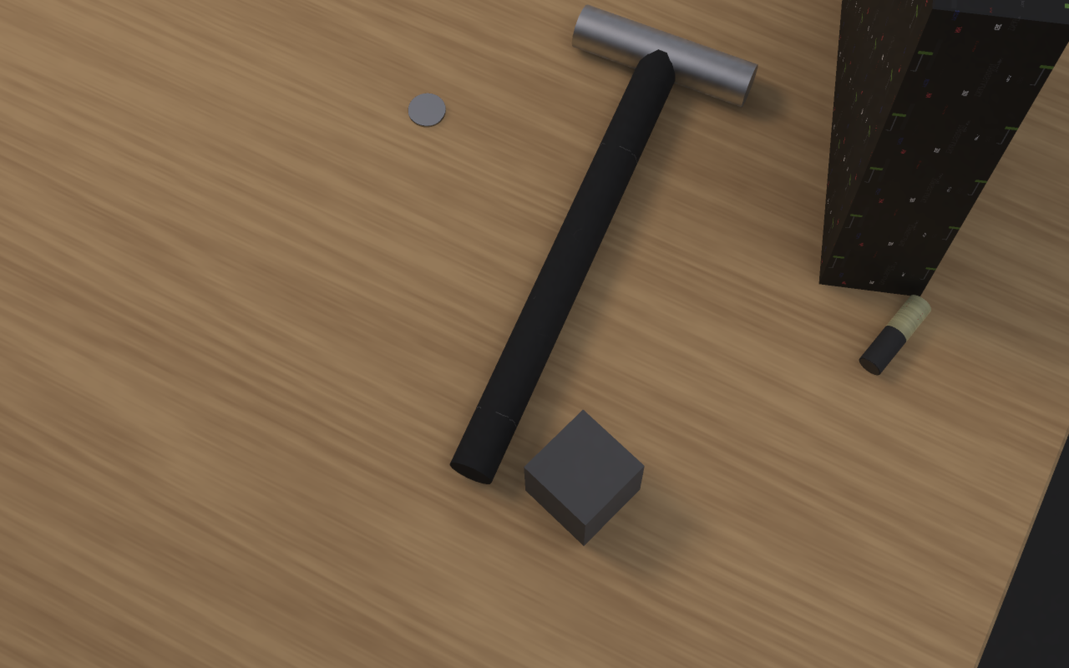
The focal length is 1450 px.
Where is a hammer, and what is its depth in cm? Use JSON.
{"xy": [591, 212], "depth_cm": 82.6}
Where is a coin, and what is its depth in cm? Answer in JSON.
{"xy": [427, 110], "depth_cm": 87.9}
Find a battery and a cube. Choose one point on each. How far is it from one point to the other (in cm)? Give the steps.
Battery: pixel (894, 335), depth ≈ 80.7 cm
Cube: pixel (583, 477), depth ≈ 74.8 cm
Offset across the image ≈ 19.0 cm
Depth offset = 80.7 − 74.8 = 5.9 cm
Straight-line distance = √(offset across the image² + depth offset²) = √(19.0² + 5.9²) = 19.9 cm
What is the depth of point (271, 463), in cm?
79.9
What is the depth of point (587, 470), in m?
0.749
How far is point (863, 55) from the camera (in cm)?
76.9
